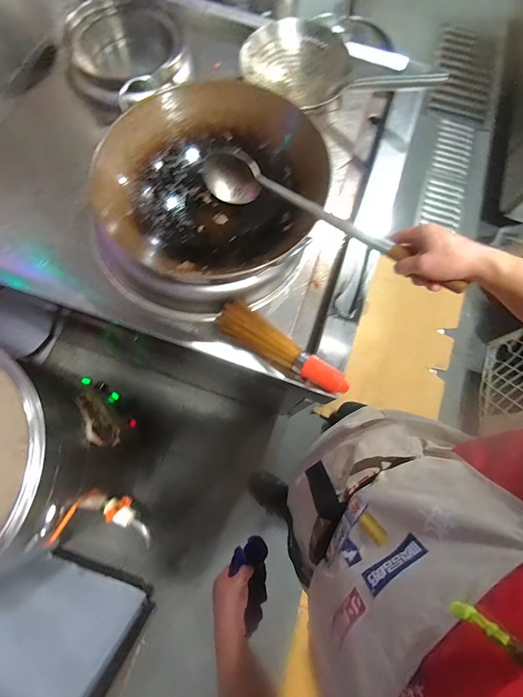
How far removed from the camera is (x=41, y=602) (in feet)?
2.909

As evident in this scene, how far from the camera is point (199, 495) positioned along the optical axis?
1.425 metres

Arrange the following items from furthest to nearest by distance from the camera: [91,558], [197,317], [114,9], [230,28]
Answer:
[91,558], [230,28], [114,9], [197,317]

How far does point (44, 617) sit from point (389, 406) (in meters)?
1.404

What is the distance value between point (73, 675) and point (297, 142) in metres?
1.271

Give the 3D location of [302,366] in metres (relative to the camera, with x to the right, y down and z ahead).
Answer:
(0.082, 0.036, 0.684)

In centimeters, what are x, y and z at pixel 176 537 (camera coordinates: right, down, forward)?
(-33.6, 74.8, 133.8)

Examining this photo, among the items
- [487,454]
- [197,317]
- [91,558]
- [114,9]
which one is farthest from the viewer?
[91,558]

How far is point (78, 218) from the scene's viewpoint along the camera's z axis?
2.953 feet

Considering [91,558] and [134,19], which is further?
[91,558]

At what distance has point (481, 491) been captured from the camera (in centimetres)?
27.1

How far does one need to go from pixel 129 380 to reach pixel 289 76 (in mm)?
1228

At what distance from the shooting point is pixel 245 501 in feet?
4.657

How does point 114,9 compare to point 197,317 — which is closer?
point 197,317

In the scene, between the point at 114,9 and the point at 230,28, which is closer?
the point at 114,9

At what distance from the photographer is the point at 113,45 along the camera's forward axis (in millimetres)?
953

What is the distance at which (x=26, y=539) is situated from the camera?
65.7cm

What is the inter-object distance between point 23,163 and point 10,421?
0.760 m

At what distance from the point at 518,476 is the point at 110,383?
1.508m

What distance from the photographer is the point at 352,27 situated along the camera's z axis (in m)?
1.499

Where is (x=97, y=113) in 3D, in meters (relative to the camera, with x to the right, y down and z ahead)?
(-0.461, -0.660, 0.951)

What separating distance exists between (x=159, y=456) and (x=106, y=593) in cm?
50.2

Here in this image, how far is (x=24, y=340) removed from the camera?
4.143 feet
